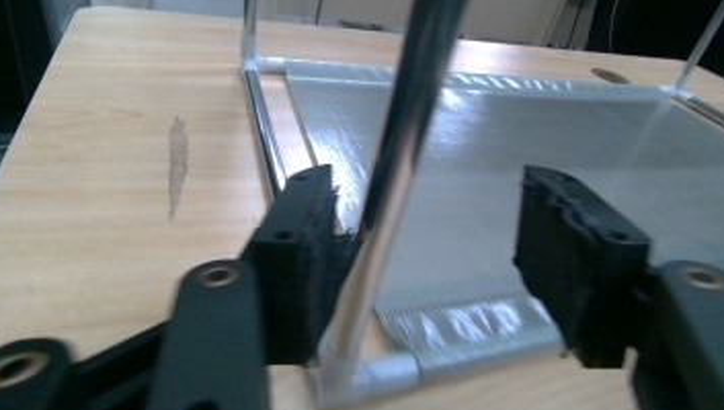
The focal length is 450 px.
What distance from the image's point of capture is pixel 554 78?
44.1cm

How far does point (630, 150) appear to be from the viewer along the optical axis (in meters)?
0.352

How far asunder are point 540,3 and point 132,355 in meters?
2.055

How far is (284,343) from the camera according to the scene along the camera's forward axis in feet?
0.265

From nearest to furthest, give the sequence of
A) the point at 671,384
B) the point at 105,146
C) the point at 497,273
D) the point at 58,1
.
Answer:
the point at 671,384, the point at 497,273, the point at 105,146, the point at 58,1

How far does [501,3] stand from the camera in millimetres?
1713

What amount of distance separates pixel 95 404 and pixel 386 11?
66.30 inches

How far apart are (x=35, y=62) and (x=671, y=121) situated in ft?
4.576

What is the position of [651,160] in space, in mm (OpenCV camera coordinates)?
(233, -36, 345)

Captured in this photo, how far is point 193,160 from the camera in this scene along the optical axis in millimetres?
240

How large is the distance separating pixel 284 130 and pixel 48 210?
0.131m

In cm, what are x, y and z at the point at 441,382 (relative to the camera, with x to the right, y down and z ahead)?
(2.9, 6.5, 16.2)

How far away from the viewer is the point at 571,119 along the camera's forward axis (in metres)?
0.380

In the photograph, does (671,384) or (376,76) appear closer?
(671,384)

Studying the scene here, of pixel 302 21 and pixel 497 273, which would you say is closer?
pixel 497 273

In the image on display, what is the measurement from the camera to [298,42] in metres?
0.412

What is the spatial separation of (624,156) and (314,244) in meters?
0.340

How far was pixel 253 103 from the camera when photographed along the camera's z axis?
0.976ft

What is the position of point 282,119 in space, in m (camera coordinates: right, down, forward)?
(-0.052, -0.056, 0.292)

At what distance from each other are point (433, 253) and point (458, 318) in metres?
0.039

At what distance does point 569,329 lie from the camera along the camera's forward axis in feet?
0.272

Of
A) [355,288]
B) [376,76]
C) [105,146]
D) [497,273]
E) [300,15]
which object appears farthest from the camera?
[300,15]

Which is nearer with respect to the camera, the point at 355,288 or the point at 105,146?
the point at 355,288
